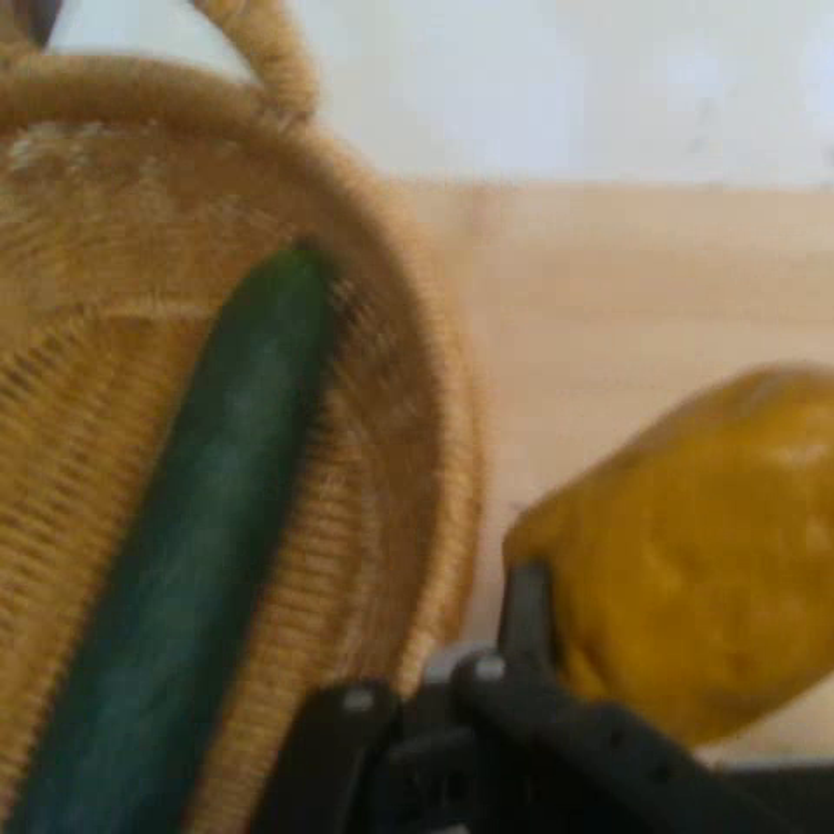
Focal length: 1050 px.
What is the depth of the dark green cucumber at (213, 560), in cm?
26.1
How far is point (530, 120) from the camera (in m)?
0.35
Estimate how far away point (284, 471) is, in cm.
28.6
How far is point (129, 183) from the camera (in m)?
0.33
